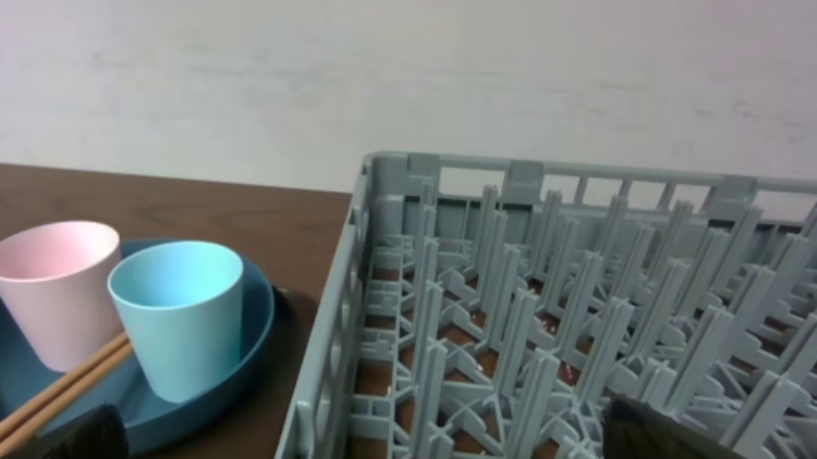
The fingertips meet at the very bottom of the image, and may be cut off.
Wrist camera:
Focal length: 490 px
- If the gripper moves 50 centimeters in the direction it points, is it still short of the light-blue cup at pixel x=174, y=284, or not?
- Nope
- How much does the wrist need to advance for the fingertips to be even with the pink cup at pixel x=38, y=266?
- The pink cup at pixel x=38, y=266 is 21.7 centimeters ahead.
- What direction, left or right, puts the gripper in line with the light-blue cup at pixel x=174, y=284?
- Pretty sure it's left.
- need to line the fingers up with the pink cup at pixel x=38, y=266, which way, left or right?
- Left, that's it.
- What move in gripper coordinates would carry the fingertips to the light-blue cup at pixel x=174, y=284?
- Go 11.8 centimeters to the left, 7.0 centimeters down and 20.8 centimeters forward.
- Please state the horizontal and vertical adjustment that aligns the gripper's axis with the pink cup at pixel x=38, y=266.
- In the tool frame, pointing the fingers straight at the pink cup at pixel x=38, y=266 calls for a shift of 21.1 centimeters to the left and 6.1 centimeters down.
